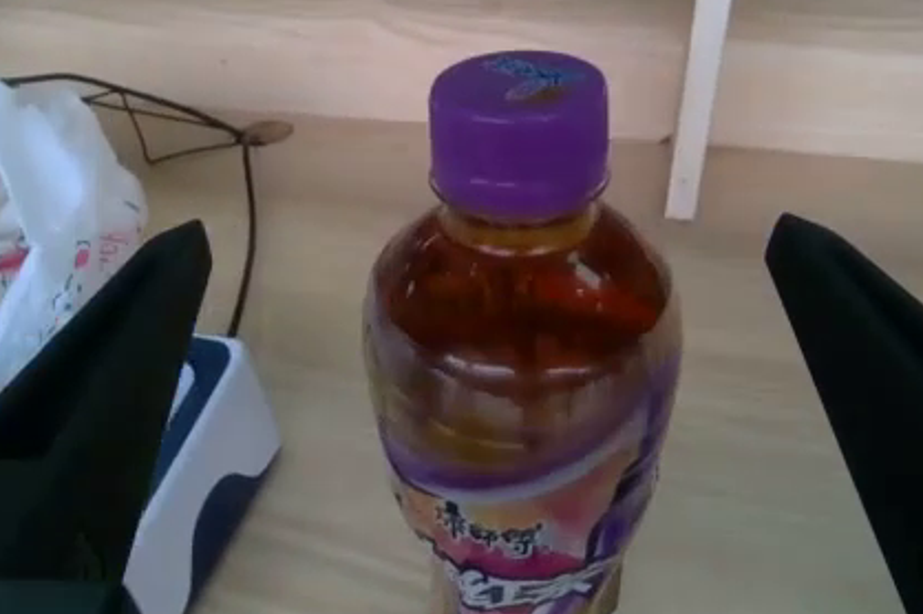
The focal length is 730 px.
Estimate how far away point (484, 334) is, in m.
0.116
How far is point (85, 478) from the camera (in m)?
0.078
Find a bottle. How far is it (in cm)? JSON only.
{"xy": [520, 303], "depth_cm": 11.4}
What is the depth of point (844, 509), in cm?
29.4
